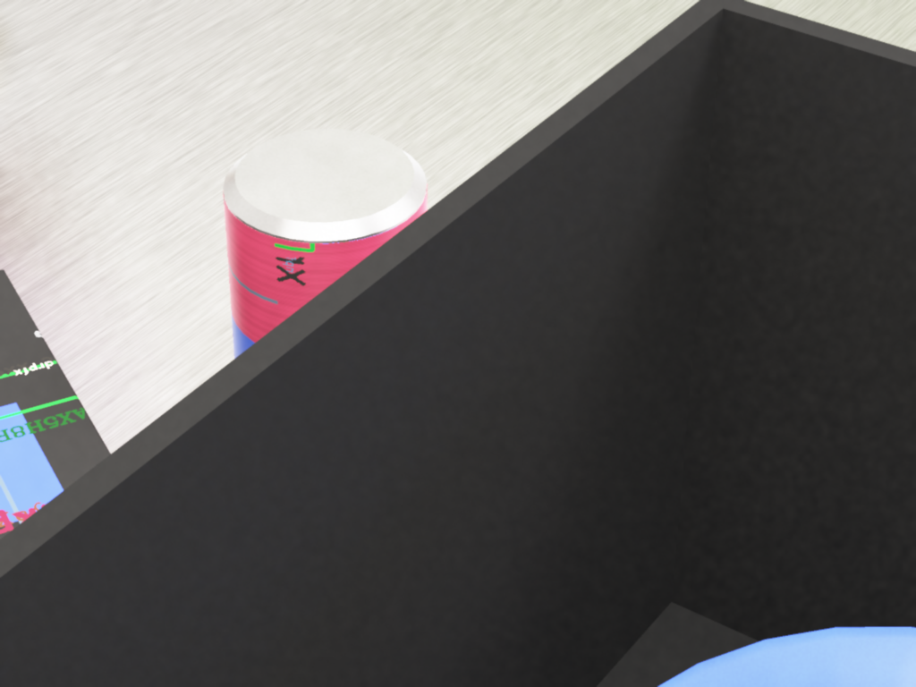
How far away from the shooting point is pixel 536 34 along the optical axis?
103.6cm

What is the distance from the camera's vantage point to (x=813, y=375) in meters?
0.63

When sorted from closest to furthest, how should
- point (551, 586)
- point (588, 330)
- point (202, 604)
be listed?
point (202, 604) < point (588, 330) < point (551, 586)

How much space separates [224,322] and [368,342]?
36.6 centimetres

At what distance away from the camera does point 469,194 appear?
0.51 m

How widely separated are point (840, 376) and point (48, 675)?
282mm

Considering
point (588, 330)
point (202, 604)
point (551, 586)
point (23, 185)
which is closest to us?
point (202, 604)

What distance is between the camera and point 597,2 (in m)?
1.06

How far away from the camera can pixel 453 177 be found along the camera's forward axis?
931mm

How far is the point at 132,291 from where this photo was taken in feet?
2.82

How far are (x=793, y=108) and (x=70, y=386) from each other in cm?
27.0

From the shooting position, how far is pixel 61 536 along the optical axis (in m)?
0.41

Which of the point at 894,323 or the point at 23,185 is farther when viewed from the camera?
the point at 23,185

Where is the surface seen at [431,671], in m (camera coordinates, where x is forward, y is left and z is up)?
(0.573, 0.007, -0.087)

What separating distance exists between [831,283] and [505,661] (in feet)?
0.46

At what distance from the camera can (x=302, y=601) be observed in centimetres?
50.1

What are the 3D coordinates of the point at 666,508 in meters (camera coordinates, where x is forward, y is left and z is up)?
(0.679, -0.065, -0.052)

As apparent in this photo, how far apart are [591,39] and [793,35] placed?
0.46 meters

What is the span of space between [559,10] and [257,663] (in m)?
0.62

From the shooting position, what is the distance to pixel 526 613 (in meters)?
0.61

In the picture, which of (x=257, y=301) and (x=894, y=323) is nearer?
(x=894, y=323)

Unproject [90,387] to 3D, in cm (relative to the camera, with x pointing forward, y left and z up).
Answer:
(80.9, 13.7, -1.7)
